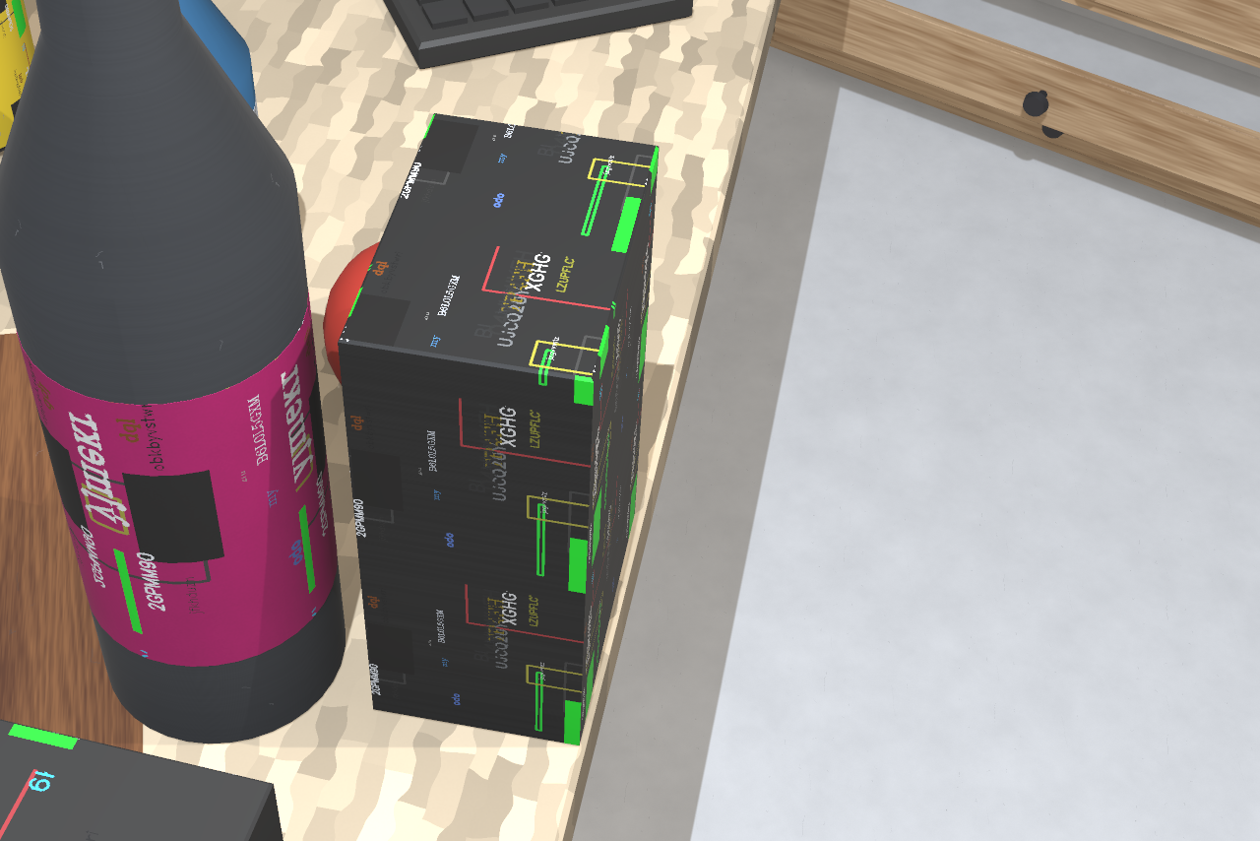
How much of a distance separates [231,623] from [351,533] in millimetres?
105

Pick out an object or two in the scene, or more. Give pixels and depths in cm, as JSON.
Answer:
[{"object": "box", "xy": [499, 420], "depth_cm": 48.8}]

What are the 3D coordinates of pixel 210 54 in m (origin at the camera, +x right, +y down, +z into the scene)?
(-0.101, -0.088, 0.452)

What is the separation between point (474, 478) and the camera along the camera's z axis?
1.661ft

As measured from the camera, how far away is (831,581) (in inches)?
69.43

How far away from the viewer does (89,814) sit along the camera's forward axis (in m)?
0.452

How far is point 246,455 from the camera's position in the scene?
500 millimetres

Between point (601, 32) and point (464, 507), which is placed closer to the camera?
point (464, 507)

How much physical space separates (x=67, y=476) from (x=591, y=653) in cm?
16.5

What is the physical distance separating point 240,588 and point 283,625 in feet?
0.090

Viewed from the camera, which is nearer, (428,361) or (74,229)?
(74,229)

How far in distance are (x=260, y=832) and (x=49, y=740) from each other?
58mm

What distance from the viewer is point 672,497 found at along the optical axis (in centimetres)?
182.8

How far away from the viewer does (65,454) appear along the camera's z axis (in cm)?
50.1

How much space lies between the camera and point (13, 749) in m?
0.464

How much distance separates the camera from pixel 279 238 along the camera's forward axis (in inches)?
18.38

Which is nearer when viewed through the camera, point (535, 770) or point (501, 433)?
point (501, 433)

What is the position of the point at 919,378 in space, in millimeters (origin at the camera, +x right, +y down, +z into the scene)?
(301, -43, 1956)
